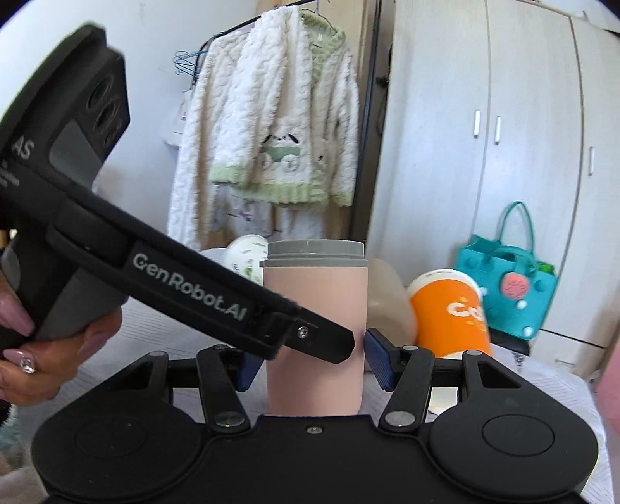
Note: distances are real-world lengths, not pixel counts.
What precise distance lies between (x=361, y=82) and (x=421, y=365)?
112.9 centimetres

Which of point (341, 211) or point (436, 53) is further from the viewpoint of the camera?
point (341, 211)

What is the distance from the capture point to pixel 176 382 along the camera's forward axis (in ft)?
0.28

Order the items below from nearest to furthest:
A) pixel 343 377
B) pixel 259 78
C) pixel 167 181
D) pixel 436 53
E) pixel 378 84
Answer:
pixel 343 377 < pixel 259 78 < pixel 436 53 < pixel 378 84 < pixel 167 181

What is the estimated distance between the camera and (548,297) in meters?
0.56

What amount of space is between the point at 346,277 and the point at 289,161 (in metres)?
0.67

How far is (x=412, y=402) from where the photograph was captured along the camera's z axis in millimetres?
61

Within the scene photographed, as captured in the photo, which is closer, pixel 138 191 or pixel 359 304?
pixel 359 304

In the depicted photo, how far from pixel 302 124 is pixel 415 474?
0.80 m

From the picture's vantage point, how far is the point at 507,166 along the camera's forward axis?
2.297 ft

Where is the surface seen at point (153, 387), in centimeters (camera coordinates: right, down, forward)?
(-4.3, 3.1, 6.5)

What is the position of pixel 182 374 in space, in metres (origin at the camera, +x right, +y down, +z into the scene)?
(-0.045, 0.035, 0.088)

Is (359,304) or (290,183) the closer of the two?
(359,304)

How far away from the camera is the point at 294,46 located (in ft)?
2.04

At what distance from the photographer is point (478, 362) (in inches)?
3.07

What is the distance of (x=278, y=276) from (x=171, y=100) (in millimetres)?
1463

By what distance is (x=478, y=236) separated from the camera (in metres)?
0.77

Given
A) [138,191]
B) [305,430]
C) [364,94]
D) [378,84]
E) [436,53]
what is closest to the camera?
[305,430]

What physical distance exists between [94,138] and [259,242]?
24.7 cm

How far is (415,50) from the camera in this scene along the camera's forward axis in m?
0.73

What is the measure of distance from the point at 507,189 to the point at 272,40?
801mm

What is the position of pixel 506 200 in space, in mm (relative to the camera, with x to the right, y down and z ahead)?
(598, -223, 729)

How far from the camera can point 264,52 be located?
22.92 inches
